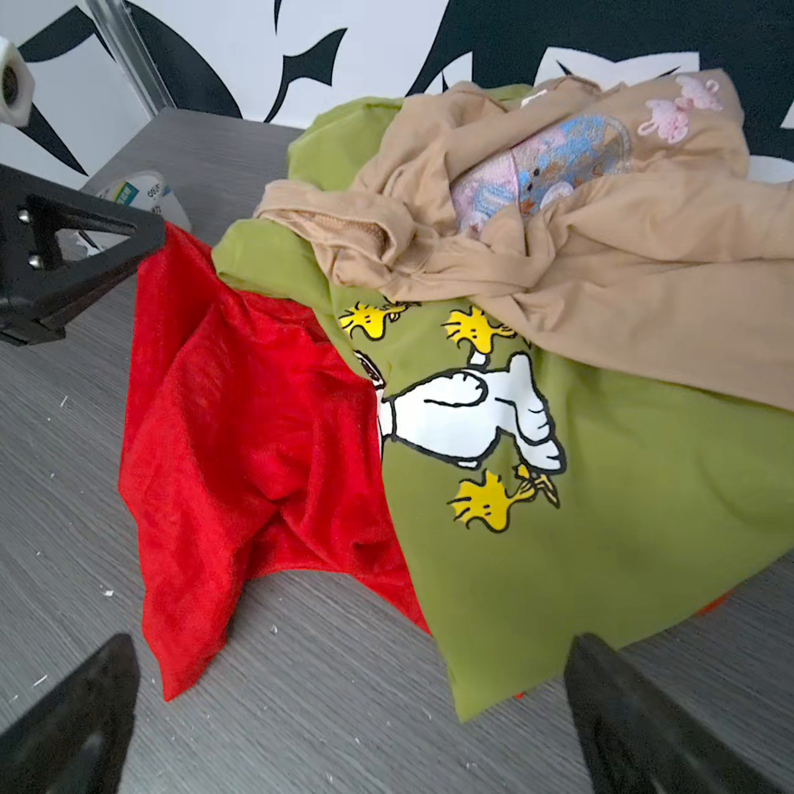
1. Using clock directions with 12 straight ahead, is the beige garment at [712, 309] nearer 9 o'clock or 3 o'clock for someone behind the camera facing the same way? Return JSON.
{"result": "3 o'clock"}
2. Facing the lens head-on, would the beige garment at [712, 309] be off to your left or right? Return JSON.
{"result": "left"}
